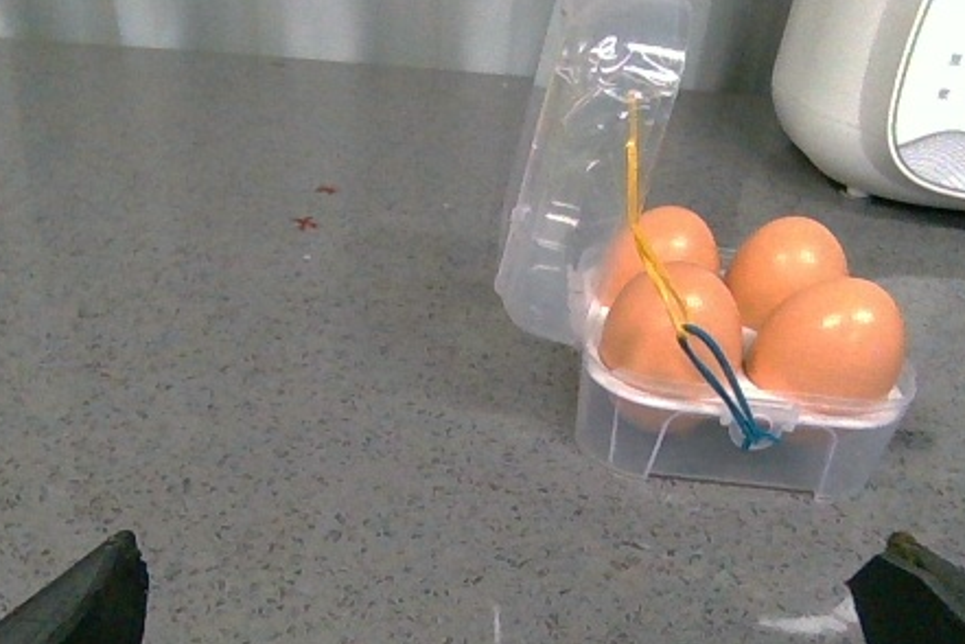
Approach-axis distance from fingertips to the egg at x=834, y=336, please. A rough figure will do. Write numbers in words.
one hundred forty-five millimetres
my fingertips and the appliance at x=952, y=60, less than 590 millimetres apart?
yep
The egg at x=834, y=336: left or right of the hand?
right
